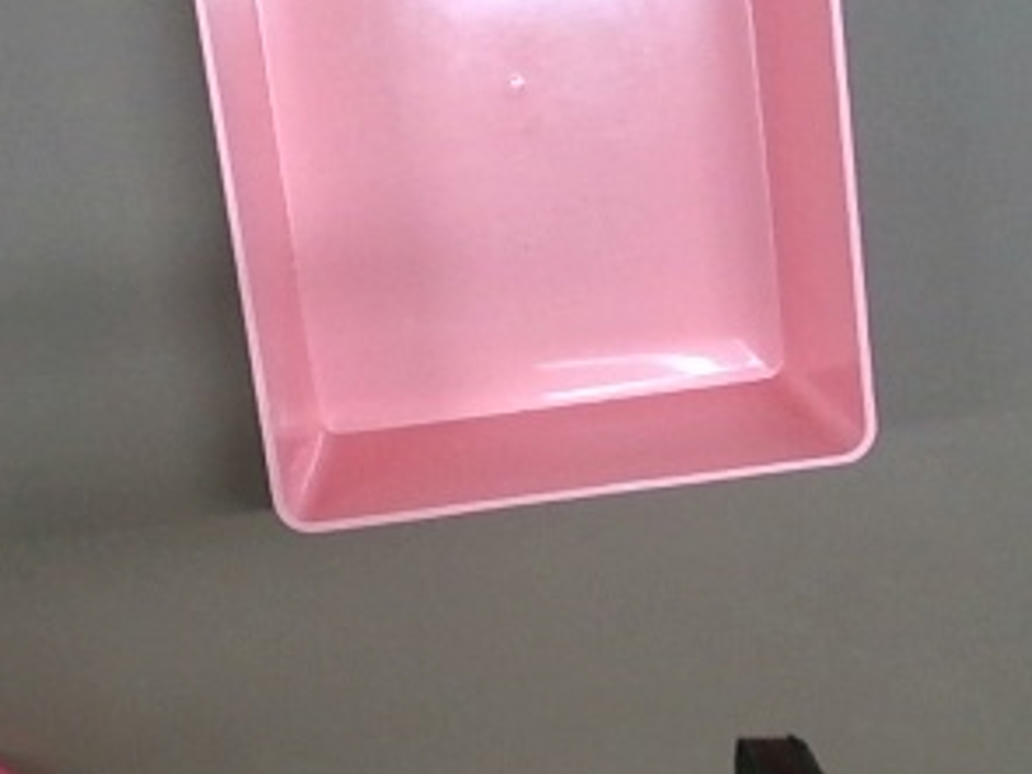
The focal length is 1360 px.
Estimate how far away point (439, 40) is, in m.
0.603
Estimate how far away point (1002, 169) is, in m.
0.611
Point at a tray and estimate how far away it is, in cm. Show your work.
Pixel: (806, 50)
Endpoints: (214, 123), (841, 34)
Size in pixels = sqrt((841 - 214)^2 + (123 - 34)^2) = 633 px
Actual size: about 24.3 cm
Depth = focal length * actual size / size in pixels = 1360 * 24.3 / 633 = 52.2 cm
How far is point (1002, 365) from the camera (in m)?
0.627
